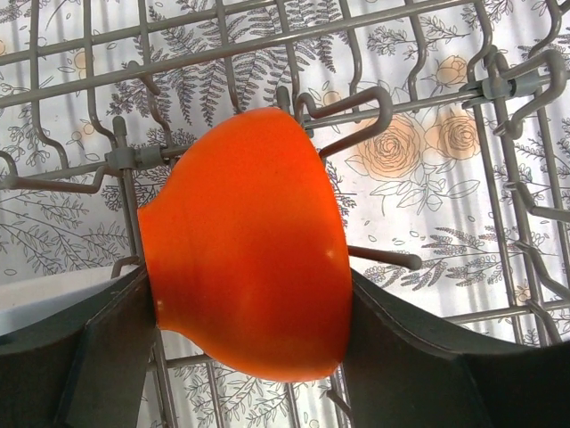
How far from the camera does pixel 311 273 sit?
117 millimetres

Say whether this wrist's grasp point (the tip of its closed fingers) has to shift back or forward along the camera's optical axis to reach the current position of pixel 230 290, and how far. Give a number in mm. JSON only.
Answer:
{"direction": "back", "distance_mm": 29}

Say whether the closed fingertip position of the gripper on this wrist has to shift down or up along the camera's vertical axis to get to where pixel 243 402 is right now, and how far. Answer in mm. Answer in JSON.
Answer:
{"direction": "down", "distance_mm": 94}

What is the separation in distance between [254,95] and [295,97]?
0.081 feet

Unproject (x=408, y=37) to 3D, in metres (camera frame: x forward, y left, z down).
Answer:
(0.234, -0.073, -0.105)

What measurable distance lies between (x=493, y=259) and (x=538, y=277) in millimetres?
28

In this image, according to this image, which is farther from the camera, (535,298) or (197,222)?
(535,298)

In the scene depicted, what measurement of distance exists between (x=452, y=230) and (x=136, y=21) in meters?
0.231

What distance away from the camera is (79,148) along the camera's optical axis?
228 millimetres

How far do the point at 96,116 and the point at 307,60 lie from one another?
0.438 ft

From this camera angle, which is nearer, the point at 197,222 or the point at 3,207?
the point at 197,222

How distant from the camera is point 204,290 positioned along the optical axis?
121mm

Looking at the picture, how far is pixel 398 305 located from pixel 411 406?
0.101ft

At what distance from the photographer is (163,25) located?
0.228 m

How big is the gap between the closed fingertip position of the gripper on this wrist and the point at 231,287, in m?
0.030

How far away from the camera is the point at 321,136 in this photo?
0.232 m

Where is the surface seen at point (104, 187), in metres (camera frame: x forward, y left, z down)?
(0.228, 0.112, -0.016)

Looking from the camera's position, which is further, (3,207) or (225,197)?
(3,207)

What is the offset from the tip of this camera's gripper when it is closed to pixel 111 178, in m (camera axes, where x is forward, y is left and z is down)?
(0.080, 0.093, -0.042)

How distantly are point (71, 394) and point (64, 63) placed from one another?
0.228 meters

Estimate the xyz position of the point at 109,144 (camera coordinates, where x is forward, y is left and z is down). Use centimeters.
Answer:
(22.8, 10.8, -4.3)

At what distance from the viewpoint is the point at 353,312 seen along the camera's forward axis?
0.370 feet

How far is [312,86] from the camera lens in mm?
232

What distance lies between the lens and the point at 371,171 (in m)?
0.233

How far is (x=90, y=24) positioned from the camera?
8.81 inches
